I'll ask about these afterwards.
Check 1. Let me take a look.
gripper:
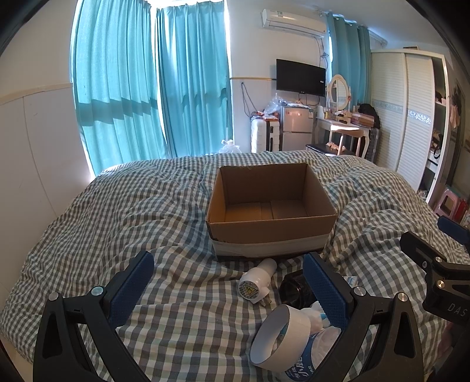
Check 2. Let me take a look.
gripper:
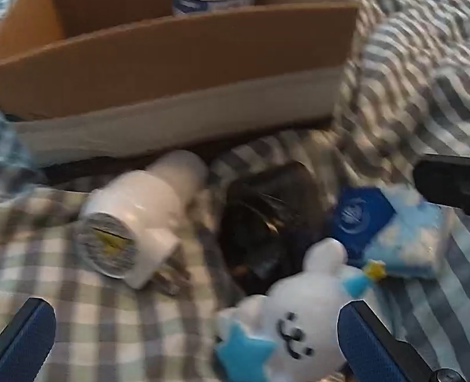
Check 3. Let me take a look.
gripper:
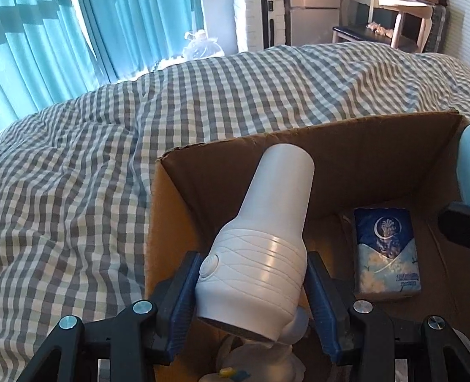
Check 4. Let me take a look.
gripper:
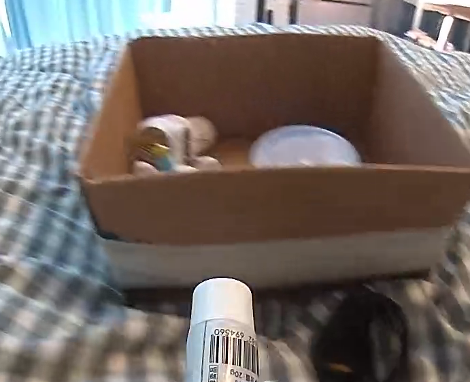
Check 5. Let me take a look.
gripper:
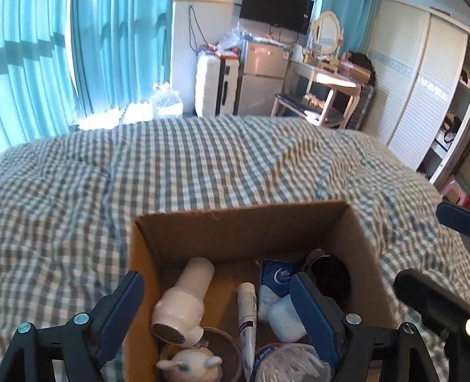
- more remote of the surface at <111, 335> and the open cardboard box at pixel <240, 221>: The open cardboard box at pixel <240, 221>.
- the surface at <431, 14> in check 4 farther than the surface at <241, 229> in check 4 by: 167.5 cm.
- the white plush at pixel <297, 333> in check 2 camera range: 12.7 cm.
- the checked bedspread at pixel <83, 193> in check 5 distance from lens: 29.8 cm.
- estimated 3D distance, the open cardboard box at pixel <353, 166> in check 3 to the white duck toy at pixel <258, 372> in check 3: 14.4 cm.
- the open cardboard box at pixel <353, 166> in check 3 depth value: 16.9 cm.
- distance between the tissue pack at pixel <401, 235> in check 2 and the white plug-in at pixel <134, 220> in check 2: 13.1 cm.
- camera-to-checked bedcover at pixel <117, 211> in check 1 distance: 42.0 cm.
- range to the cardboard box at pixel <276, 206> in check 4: 20.8 cm.
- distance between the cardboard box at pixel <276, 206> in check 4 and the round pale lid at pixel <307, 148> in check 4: 5.4 cm.
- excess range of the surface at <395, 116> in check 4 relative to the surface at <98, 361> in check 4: 14.9 cm.
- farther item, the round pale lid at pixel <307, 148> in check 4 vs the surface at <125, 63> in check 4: The surface at <125, 63> in check 4.
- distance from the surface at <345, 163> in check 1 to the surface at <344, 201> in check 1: 37.4 cm.
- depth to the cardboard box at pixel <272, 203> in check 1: 46.4 cm.
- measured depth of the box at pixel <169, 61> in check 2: 17.5 cm.
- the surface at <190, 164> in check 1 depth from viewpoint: 71.5 cm.
